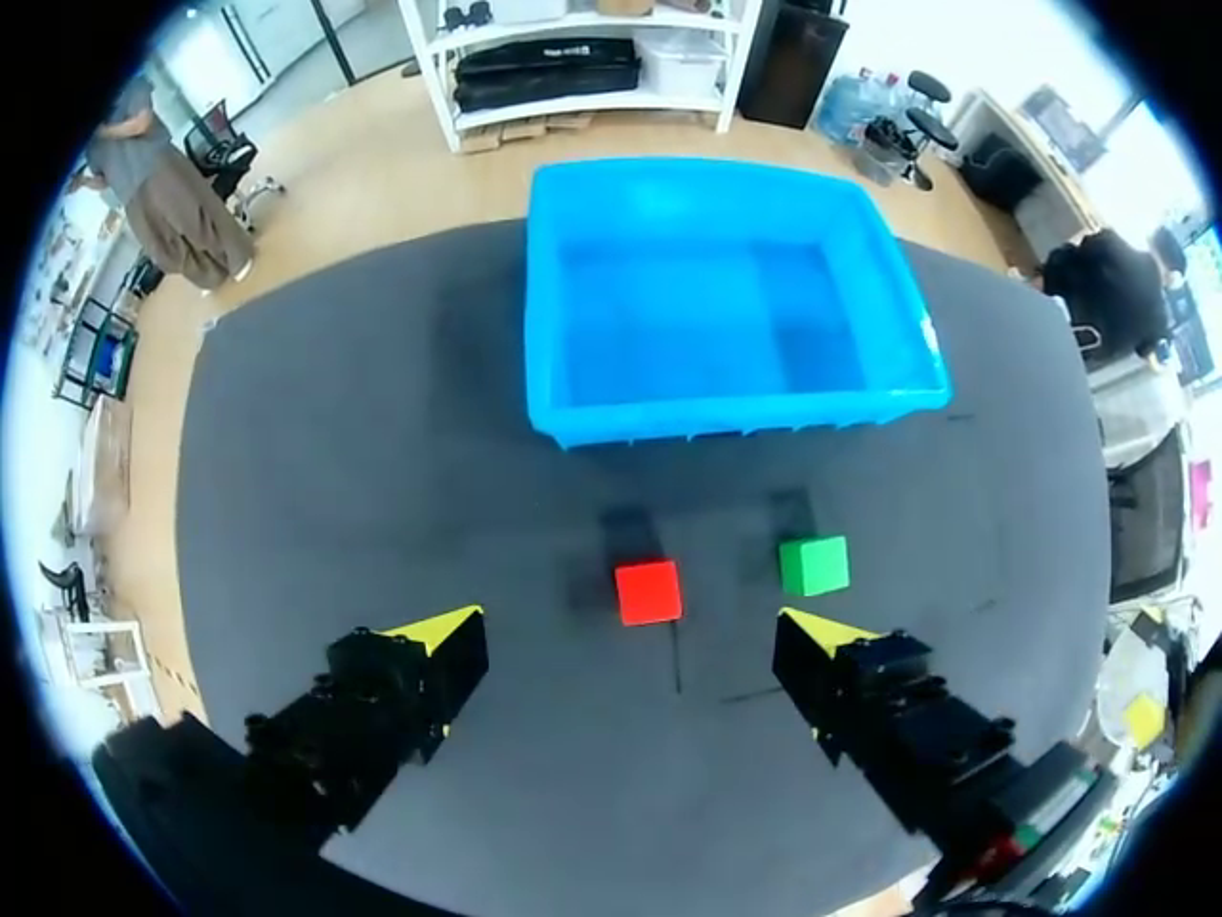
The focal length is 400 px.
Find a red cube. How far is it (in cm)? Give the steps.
Location: (646, 587)
Edge pixels: (620, 597), (678, 588)
Span in the image = sqrt((678 - 620)^2 + (597 - 588)^2) = 59 px
True span: about 2.9 cm
Distance from the camera = focal length * true span / span in the image = 400 * 2.9 / 59 = 19.7 cm
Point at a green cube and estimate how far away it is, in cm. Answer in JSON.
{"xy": [812, 562], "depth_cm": 19.5}
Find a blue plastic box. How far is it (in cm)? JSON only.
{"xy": [711, 297], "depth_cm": 24.7}
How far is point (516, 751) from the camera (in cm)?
19.8
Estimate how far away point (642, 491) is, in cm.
22.9
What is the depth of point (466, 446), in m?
0.23
